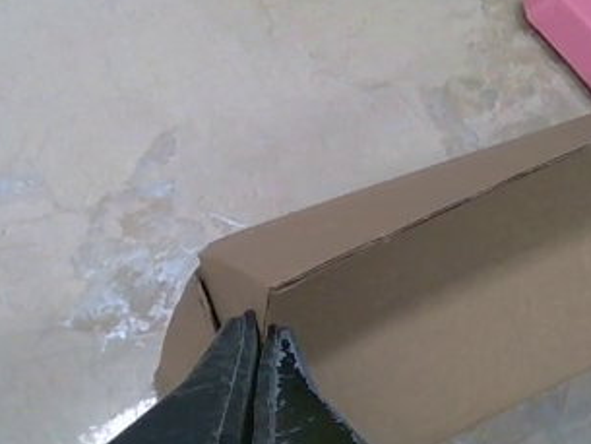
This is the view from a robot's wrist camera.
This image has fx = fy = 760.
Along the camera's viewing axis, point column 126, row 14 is 427mm out.
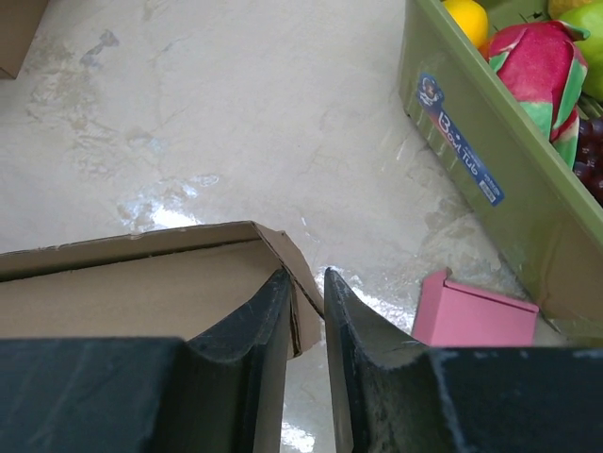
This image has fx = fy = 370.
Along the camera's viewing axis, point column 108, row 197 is 404mm out.
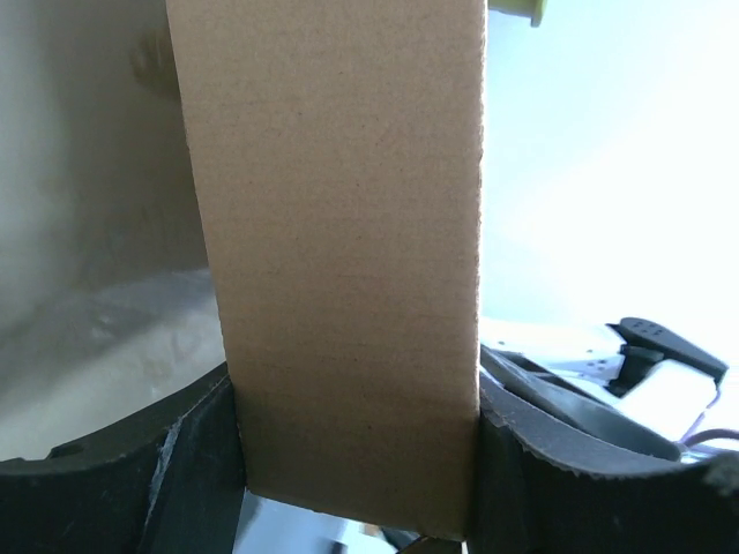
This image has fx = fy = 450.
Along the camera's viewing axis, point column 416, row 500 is 111mm out.
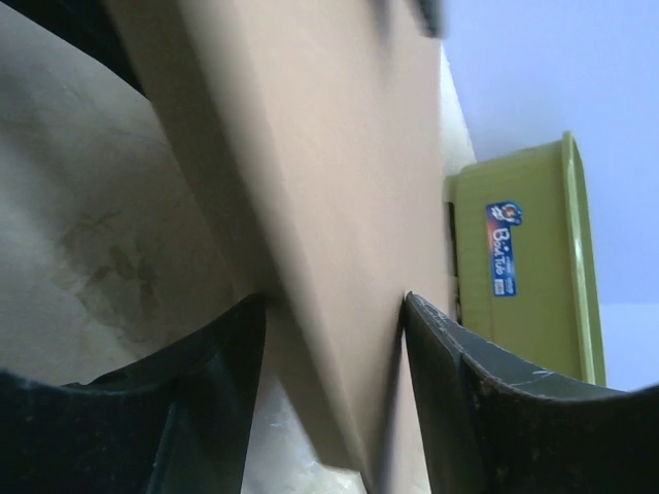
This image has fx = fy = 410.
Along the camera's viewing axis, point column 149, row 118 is 221mm out.
